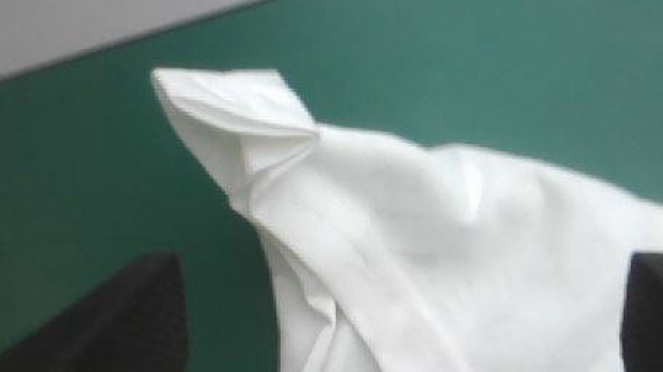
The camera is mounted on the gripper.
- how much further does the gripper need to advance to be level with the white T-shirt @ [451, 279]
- 102mm or so.
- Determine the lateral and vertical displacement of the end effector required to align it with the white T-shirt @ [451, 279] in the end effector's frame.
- Move 16mm to the right and 64mm down.
